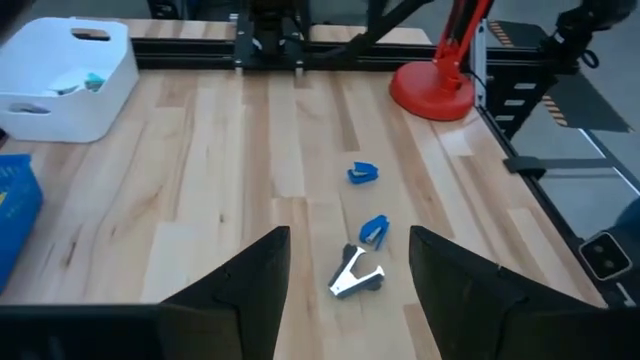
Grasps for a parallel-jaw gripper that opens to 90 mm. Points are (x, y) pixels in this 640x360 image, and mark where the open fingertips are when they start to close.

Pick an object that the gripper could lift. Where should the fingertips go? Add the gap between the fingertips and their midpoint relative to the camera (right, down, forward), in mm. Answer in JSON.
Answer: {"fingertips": [[354, 223], [392, 240]], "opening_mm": 48, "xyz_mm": [61, 58, 385]}

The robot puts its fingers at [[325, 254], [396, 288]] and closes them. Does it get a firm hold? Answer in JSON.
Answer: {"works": true}

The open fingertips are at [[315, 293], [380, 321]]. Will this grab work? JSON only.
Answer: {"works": false, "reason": "slips"}

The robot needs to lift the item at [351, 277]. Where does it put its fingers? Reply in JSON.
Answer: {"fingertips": [[328, 263], [390, 288]]}

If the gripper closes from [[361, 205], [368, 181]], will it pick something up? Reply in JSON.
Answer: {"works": false, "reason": "finger_hits_object"}

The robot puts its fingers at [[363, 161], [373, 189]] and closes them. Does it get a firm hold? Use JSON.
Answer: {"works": true}

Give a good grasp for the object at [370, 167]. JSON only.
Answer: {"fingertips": [[331, 175], [390, 171]]}

